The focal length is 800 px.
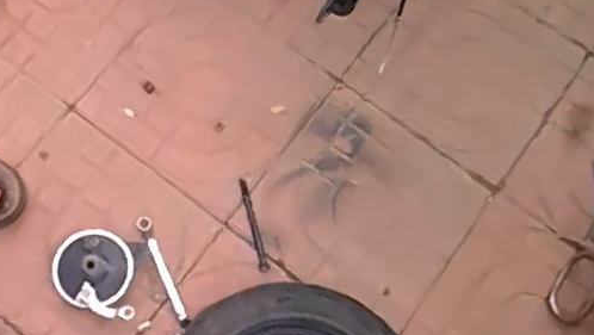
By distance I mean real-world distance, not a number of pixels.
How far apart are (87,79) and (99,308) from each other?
1.183ft

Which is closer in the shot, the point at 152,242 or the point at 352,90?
the point at 152,242

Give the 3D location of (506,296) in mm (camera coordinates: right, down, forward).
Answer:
(300, 185, 1169)

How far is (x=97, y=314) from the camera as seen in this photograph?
1.058 metres

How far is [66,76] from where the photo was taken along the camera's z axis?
1.201 m

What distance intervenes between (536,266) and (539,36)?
1.257 ft

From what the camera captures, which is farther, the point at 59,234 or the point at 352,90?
the point at 352,90

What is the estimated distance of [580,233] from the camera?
4.018ft

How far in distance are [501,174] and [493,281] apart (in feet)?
0.561

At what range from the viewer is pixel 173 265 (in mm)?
1122

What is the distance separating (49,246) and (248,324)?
0.303 meters

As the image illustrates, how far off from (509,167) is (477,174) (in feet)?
0.176

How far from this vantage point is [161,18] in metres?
1.241

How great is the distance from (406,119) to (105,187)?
0.468 meters

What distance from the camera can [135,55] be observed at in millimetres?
1220

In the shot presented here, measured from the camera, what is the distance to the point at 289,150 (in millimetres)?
1209

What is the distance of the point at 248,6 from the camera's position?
1.264m

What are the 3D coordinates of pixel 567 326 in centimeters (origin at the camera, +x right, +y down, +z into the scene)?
(38.3, 22.5, 116.2)

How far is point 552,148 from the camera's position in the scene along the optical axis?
127.9 centimetres

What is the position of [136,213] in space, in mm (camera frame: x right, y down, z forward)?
(-232, 67, 1144)
